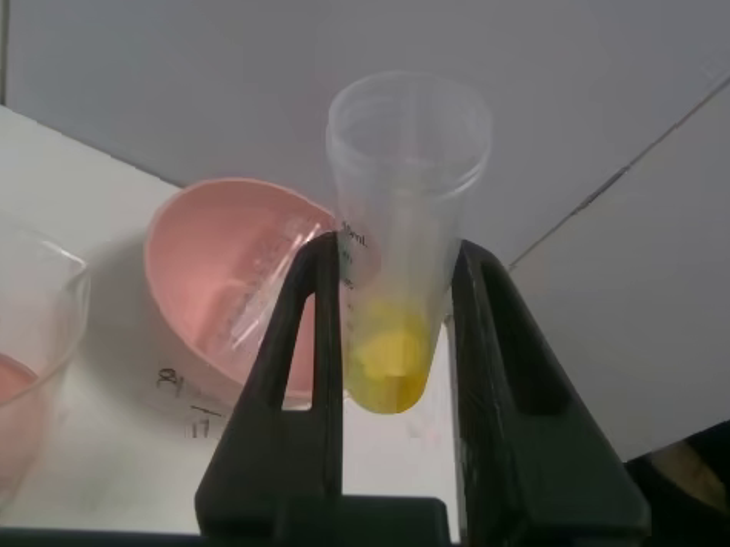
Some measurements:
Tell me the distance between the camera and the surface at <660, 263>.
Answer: 42 cm
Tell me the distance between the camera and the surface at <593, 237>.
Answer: 40 cm
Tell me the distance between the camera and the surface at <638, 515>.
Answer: 6 cm
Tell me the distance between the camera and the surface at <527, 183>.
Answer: 37 cm
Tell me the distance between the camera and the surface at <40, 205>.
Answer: 31 cm
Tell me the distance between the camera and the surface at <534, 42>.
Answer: 30 cm
